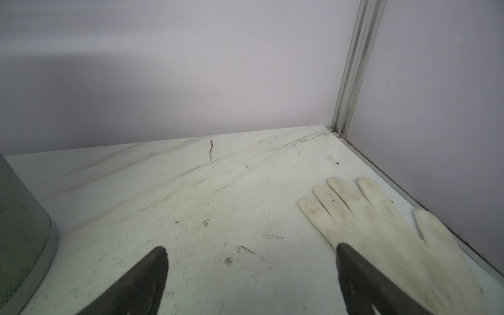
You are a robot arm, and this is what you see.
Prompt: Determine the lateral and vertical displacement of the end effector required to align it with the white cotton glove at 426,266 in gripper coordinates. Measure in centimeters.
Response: Right 17.9 centimeters, down 8.8 centimeters.

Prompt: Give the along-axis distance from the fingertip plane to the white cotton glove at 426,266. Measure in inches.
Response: 1.8 inches.

